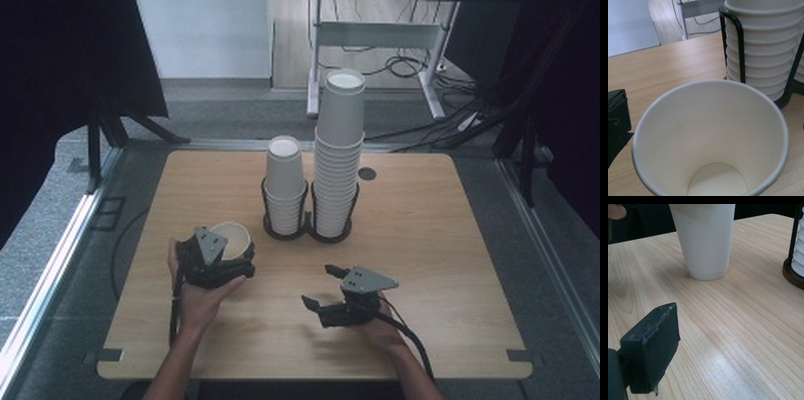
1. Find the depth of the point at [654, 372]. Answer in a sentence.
It's about 0.072 metres away.
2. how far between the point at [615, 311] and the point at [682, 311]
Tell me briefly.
Looks like 0.079 metres.
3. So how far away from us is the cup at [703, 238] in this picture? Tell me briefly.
0.218 metres, roughly.
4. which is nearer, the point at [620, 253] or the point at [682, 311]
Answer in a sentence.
The point at [682, 311] is nearer.
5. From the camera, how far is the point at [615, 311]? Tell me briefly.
Looks like 0.222 metres.
